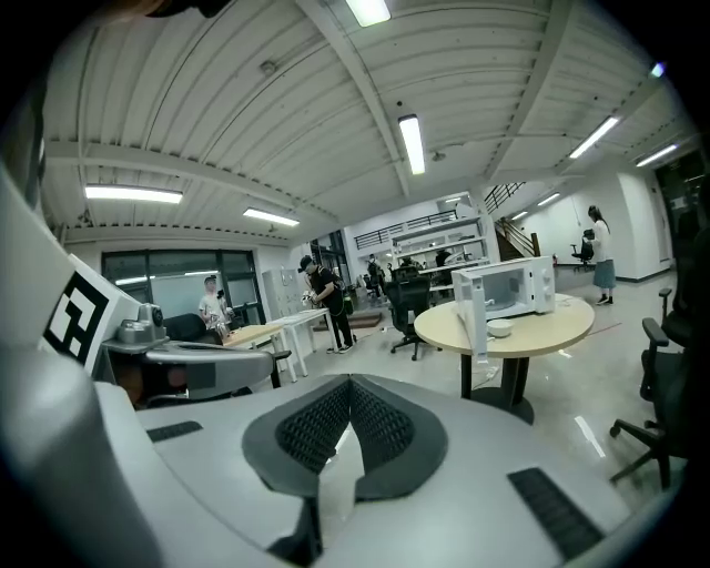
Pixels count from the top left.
measured depth of the bowl at (501,328) = 49 cm
the point at (322,196) distance from the bowl at (501,328) = 360 cm
camera-to-point at (301,374) distance = 216 cm
deeper object, the point at (500,313) vs the point at (488,383) = The point at (488,383)
the point at (458,337) camera distance = 62 cm
spatial distance the point at (500,313) to the point at (458,337) = 27 cm
measured depth of the point at (322,196) = 318 cm
